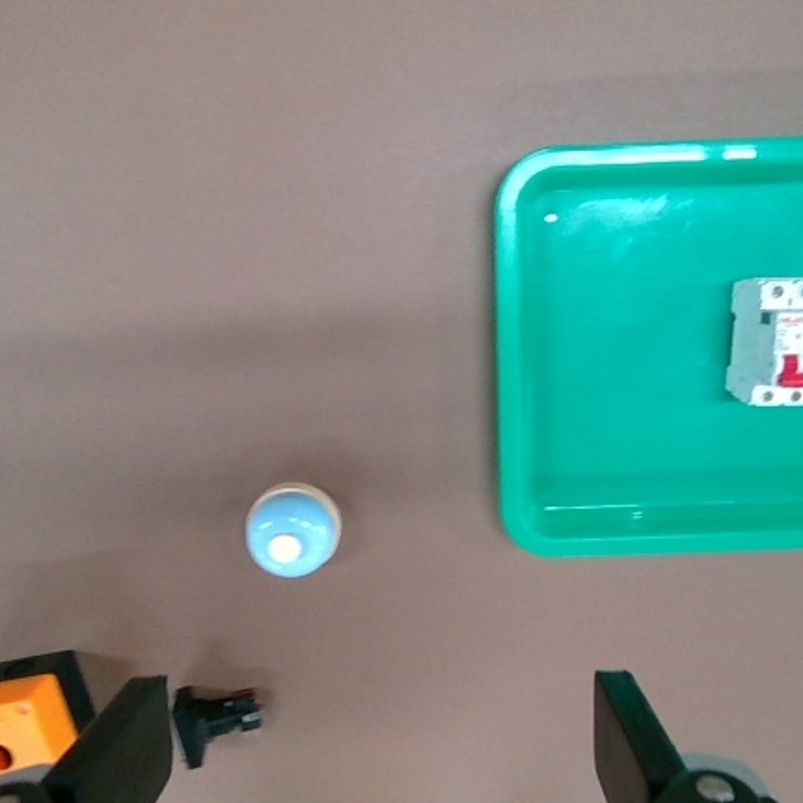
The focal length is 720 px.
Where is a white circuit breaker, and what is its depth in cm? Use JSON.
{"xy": [783, 338], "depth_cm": 41.7}
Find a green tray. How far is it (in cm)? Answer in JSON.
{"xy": [630, 453], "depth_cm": 50.1}
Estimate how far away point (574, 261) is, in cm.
46.9
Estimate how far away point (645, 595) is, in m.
0.528
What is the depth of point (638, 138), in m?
0.450
